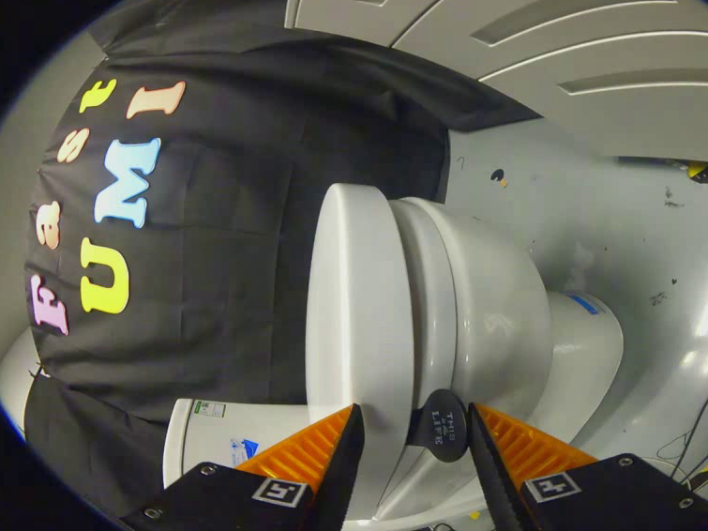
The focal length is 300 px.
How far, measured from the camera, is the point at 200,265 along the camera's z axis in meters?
1.05

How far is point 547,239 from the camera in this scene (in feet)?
1.96

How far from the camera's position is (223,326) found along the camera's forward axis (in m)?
1.10

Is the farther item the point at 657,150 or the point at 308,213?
the point at 308,213

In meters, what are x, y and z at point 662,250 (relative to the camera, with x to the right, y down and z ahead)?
(0.524, -0.036, 0.313)

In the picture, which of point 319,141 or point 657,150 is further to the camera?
point 319,141

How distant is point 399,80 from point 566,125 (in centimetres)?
67.6

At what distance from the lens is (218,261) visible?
3.491 ft

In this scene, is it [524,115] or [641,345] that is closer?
[641,345]

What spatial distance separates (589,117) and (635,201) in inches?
10.29

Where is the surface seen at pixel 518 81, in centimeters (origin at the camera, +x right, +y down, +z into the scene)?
(18.3, -26.7, 26.2)

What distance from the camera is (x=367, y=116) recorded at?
109.8 centimetres

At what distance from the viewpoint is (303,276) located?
115.3cm

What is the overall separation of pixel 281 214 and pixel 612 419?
3.904 ft

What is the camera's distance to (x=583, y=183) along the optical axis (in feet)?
1.68

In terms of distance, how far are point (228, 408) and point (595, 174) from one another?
3.164 feet

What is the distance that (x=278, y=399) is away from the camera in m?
1.19
